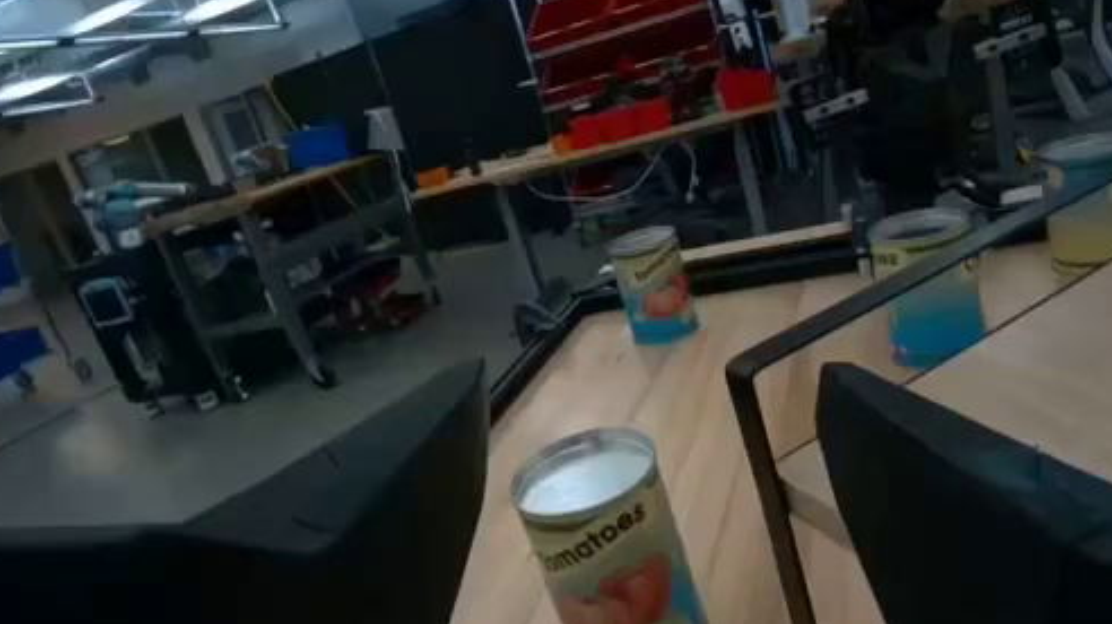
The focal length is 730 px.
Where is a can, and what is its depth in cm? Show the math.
Position in the image: (591, 500)
Endpoints: (546, 578), (678, 537)
Span in the image = √((678 - 546)² + (578 - 537)²) = 138 px
Real span ≈ 6.0 cm
Distance = focal length · real span / span in the image = 730 · 6.0 / 138 = 31.7 cm
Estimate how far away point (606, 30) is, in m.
3.767
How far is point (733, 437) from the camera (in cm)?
50.5
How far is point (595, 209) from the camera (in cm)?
382.4
